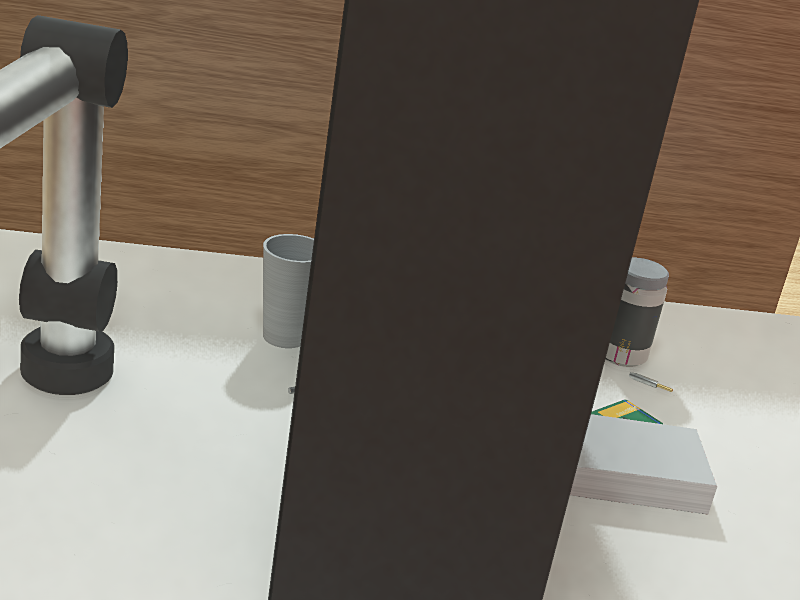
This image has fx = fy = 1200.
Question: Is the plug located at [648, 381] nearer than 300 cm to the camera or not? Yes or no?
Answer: Yes

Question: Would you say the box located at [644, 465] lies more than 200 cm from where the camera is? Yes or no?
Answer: No

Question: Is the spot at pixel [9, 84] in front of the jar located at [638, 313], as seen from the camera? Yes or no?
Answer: Yes

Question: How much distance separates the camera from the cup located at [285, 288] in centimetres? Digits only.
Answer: 124.6

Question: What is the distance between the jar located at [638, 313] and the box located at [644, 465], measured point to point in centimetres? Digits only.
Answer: 24.8

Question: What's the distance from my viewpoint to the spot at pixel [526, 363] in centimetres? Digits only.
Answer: 78.1

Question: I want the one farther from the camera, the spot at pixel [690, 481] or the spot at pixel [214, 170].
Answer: spot at pixel [214, 170]

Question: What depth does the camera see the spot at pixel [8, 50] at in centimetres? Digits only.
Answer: 159.8

